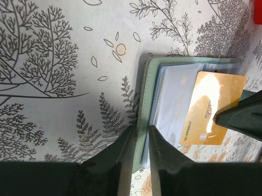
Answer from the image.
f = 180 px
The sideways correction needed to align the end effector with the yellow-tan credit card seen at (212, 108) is 7.3 cm right.
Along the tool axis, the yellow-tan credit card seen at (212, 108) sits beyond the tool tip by 3.8 cm.
